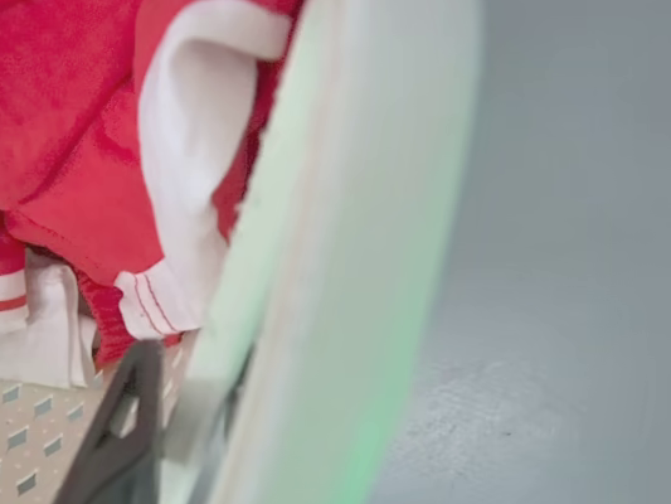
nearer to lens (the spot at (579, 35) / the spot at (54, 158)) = spot at (54, 158)
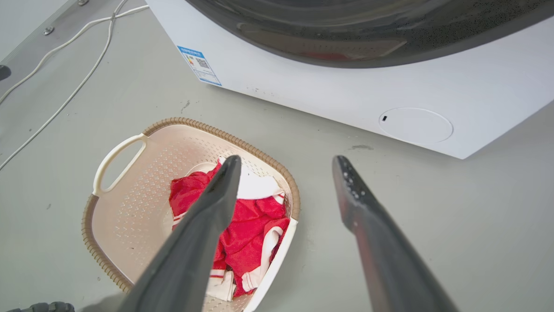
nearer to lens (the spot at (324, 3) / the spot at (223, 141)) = spot at (324, 3)
